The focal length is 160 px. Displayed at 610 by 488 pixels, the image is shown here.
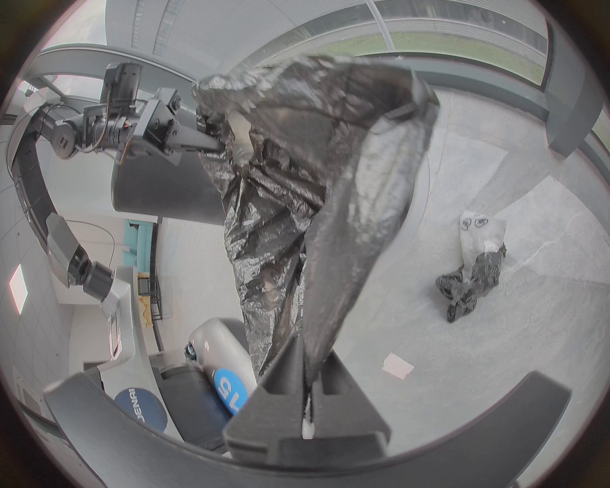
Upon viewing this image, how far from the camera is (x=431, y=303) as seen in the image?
26.5cm

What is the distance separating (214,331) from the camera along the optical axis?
30.1 centimetres

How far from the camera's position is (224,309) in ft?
2.357

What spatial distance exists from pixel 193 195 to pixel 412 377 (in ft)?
2.207

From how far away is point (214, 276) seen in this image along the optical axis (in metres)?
0.801

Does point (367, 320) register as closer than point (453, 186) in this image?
No

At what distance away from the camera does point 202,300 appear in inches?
36.16

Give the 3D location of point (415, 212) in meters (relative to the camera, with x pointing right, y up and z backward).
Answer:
(0.226, 0.067, -0.296)

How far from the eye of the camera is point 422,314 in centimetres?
27.3

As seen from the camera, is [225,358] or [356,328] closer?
[225,358]

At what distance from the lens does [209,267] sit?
2.808 ft

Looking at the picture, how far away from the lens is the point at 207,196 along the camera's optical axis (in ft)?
1.274

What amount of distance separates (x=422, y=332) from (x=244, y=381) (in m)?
0.347

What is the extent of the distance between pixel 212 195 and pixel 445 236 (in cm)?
54.5

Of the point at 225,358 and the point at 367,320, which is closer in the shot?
the point at 225,358

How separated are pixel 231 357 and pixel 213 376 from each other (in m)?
0.074

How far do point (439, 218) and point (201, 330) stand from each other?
0.559 meters

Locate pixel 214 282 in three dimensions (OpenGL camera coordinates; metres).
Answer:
(-0.476, -0.199, -0.801)

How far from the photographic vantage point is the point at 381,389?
295 millimetres

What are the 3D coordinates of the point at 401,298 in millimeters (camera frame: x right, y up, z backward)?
(199, -110, -302)

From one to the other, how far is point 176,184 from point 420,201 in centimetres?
55.0
